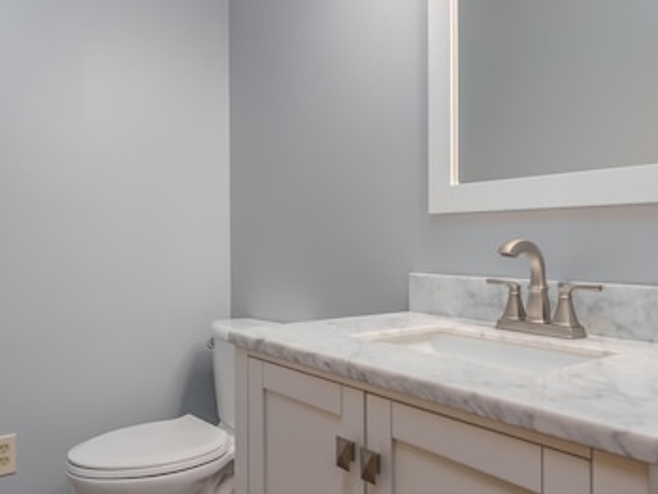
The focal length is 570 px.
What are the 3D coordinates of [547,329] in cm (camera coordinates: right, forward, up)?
(39, 109, -15)

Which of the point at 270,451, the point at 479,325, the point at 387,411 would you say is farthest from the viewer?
the point at 479,325

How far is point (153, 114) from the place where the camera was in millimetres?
1936

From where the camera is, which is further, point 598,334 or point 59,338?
point 59,338

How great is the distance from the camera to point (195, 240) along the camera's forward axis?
2.06 metres

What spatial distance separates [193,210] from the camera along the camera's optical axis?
2.05m

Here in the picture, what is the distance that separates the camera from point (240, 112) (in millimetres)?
2081

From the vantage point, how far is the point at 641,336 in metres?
1.05

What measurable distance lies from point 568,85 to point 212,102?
131 cm

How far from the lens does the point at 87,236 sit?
179 centimetres

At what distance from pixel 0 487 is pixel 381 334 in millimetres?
1324

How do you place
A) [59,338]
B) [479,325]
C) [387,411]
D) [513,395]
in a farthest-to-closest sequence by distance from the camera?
[59,338]
[479,325]
[387,411]
[513,395]

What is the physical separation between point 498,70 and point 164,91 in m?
1.18

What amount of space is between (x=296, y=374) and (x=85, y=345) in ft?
3.67

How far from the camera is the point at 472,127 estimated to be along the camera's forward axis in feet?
4.37

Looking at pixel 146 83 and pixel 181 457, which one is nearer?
pixel 181 457

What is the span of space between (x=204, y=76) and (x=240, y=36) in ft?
0.65

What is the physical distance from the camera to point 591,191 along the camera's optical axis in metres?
1.12

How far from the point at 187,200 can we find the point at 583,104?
4.38ft

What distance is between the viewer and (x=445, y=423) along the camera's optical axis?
2.45 feet

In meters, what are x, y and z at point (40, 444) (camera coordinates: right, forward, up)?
(-0.91, 1.70, -0.62)

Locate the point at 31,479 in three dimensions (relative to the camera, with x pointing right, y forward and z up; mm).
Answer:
(-930, 1676, -726)

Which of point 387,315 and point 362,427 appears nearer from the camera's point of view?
point 362,427
